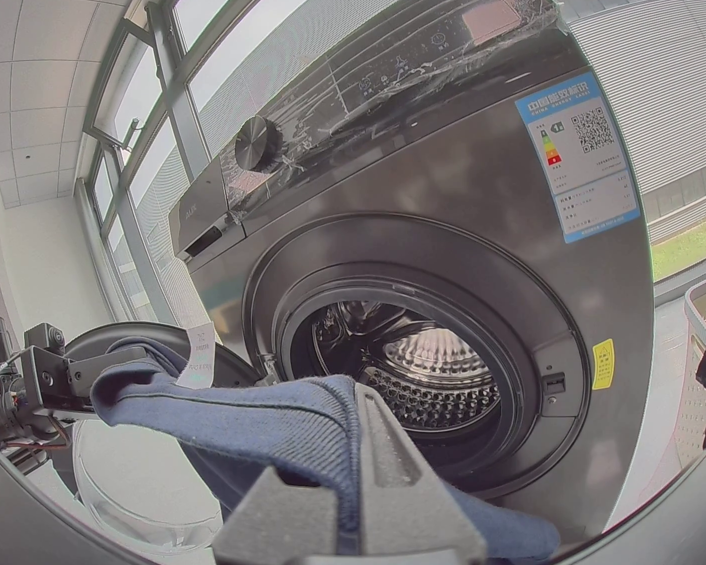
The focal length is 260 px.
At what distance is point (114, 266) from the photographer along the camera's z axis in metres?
2.68

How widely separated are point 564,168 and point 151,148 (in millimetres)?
2498

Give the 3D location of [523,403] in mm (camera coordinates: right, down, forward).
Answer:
(173, 128, 230)

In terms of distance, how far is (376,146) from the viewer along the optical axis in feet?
0.63

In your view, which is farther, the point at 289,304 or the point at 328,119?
the point at 289,304

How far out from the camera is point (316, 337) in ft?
1.47

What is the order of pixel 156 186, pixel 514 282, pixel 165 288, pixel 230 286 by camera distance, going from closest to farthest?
pixel 514 282 < pixel 230 286 < pixel 156 186 < pixel 165 288

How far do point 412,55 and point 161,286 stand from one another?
110.01 inches

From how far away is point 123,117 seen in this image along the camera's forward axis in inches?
64.58

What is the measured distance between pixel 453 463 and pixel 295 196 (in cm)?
39.4

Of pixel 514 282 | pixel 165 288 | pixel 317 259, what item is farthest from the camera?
pixel 165 288

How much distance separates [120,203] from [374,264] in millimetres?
3045

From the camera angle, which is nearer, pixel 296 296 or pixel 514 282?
pixel 514 282

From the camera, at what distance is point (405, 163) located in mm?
191

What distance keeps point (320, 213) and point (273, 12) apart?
145.9 centimetres

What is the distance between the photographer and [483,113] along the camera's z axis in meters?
0.15

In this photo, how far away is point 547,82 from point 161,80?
2.04 meters

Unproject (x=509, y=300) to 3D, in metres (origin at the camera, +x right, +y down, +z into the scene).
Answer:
(0.133, 0.018, 0.203)

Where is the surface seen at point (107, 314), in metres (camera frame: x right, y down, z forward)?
(-3.197, 0.530, 2.597)

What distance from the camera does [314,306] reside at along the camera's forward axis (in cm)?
30.3

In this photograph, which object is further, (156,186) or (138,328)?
(156,186)

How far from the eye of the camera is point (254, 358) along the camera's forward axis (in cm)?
41.7

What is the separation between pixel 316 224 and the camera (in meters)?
0.26
